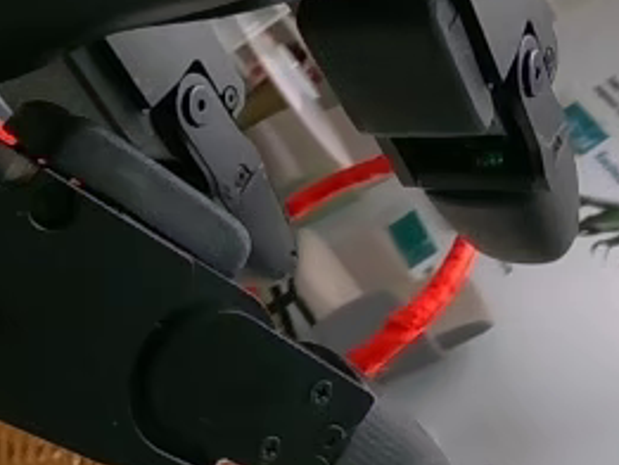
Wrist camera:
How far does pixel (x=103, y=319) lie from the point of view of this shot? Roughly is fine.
Looks like 9 cm.
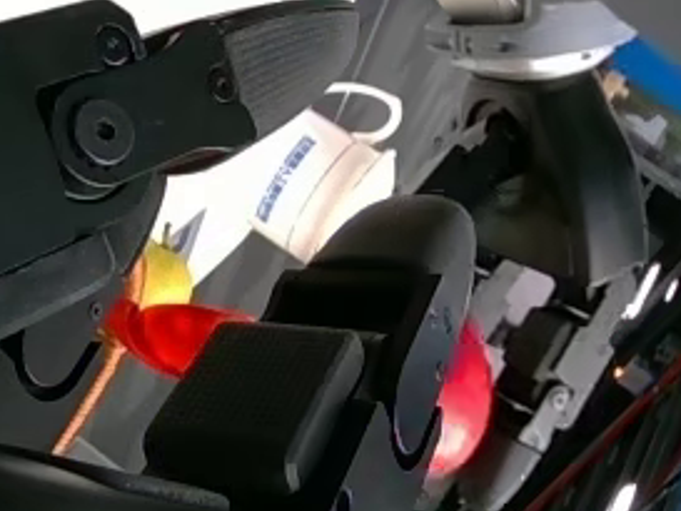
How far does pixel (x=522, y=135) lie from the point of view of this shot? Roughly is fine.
Looks like 37 cm.
